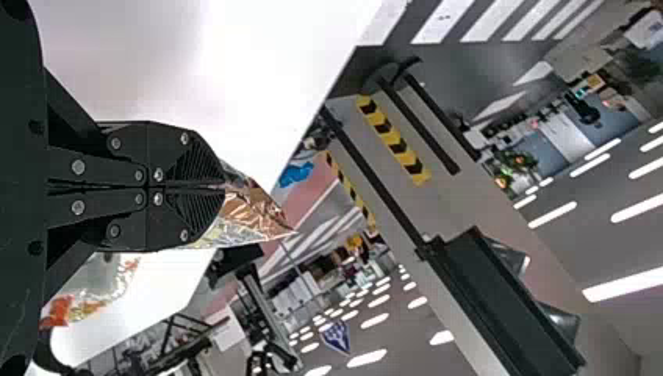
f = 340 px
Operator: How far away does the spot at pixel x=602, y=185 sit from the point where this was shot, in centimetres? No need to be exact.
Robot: 737 centimetres.
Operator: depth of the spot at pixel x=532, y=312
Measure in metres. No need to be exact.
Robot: 1.46 metres.
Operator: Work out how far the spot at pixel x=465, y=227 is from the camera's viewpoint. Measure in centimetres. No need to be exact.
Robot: 234 centimetres.
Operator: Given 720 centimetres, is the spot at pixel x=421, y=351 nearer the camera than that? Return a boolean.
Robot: True
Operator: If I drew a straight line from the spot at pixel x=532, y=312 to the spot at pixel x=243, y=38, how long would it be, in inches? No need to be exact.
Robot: 64 inches.
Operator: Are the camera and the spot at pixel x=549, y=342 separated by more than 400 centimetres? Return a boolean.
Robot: False
